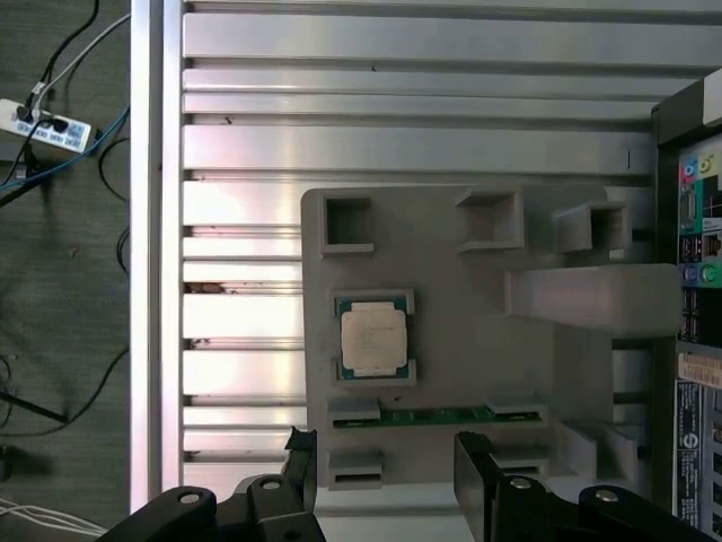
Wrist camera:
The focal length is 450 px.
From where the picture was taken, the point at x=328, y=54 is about 0.32 meters away.
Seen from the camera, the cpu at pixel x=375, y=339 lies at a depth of 0.30 meters.
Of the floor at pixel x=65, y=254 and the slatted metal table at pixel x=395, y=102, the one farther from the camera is the floor.
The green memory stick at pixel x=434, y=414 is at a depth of 0.30 meters.
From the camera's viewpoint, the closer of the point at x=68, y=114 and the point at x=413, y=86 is the point at x=413, y=86.
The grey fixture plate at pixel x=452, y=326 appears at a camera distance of 0.31 meters.
